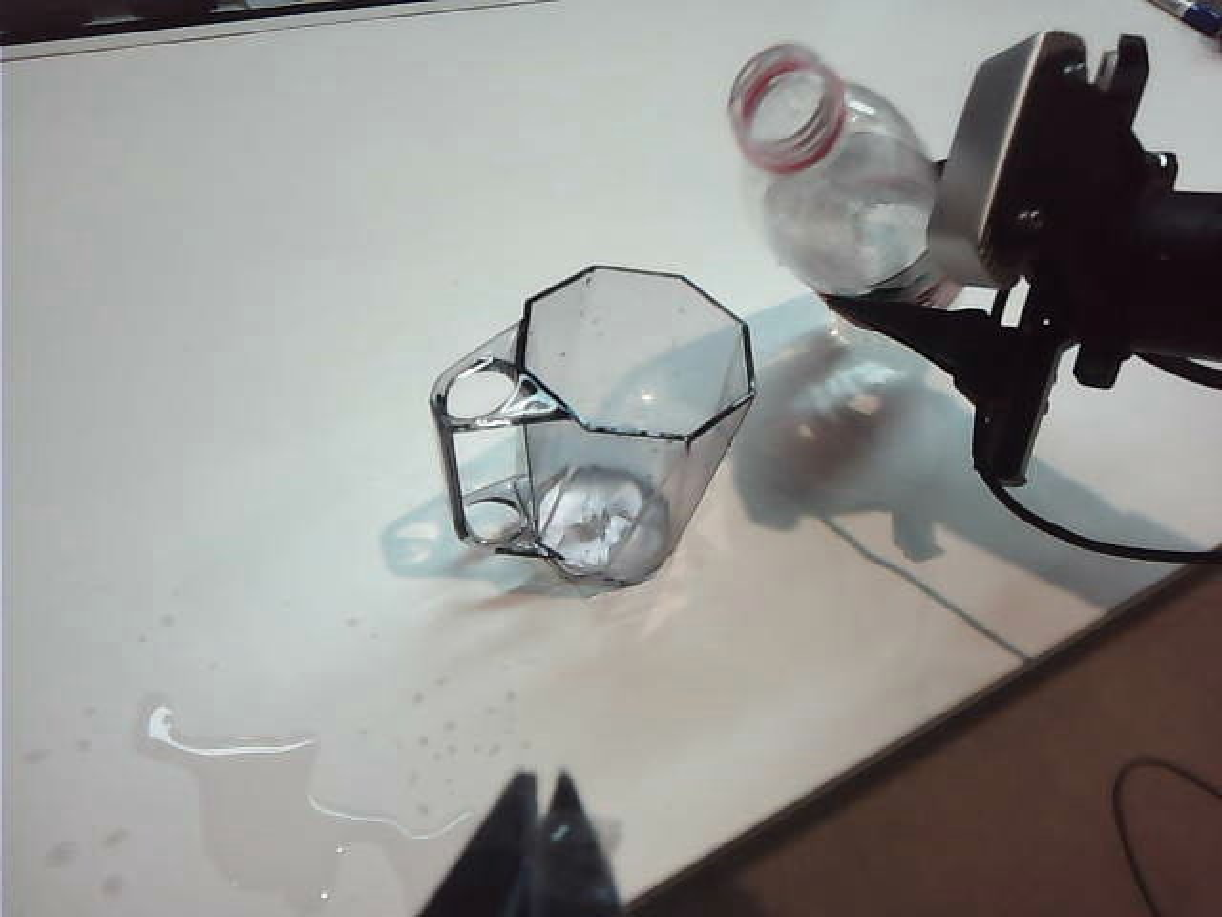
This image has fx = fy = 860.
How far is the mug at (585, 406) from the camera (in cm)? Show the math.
True size ≈ 11.9 cm
Opposite edges: (507, 553), (656, 274)
Apparent size = √((656 - 507)² + (553 - 274)²) = 316 px
Distance from the camera = focal length · true size / apparent size = 860 · 11.9 / 316 = 32.4 cm
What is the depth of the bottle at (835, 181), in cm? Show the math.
True size ≈ 5.8 cm
Opposite edges: (755, 203), (926, 158)
Apparent size = √((926 - 755)² + (203 - 158)²) = 177 px
Distance from the camera = focal length · true size / apparent size = 860 · 5.8 / 177 = 28.2 cm
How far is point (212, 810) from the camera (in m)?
0.272
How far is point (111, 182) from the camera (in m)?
0.446
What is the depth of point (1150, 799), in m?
1.082
